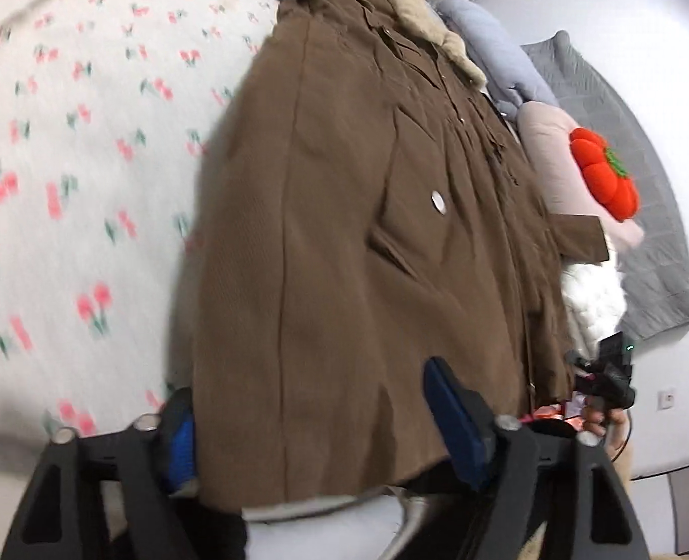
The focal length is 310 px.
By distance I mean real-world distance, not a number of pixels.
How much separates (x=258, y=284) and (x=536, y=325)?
0.313 metres

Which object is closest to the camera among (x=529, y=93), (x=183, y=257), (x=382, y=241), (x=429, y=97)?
(x=183, y=257)

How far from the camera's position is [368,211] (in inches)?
5.86

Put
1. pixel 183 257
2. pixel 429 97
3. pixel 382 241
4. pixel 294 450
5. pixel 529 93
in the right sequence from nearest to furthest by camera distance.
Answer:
pixel 294 450
pixel 183 257
pixel 382 241
pixel 429 97
pixel 529 93

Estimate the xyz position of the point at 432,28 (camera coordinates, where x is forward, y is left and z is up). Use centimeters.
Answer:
(36.4, -14.7, 40.2)

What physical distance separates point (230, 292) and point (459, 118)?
353 mm

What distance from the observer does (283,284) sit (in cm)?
9.8

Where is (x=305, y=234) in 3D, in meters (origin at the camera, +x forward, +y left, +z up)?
(0.111, 0.014, 0.016)

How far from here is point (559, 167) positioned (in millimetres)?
756

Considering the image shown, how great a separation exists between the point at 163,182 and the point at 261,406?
0.099 m

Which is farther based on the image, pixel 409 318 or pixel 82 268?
pixel 409 318

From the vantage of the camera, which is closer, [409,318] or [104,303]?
[104,303]

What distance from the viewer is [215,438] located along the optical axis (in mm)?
75

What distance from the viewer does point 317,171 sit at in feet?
0.415

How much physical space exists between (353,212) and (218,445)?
0.109m

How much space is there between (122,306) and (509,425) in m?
0.128

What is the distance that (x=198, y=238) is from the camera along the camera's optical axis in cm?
11.7

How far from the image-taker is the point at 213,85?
14.0cm

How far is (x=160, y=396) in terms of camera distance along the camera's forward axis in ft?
0.294

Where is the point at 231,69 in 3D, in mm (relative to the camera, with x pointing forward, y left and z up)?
(153, 69, 133)

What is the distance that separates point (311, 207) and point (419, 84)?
0.250 m

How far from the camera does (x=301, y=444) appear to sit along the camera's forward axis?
3.56 inches
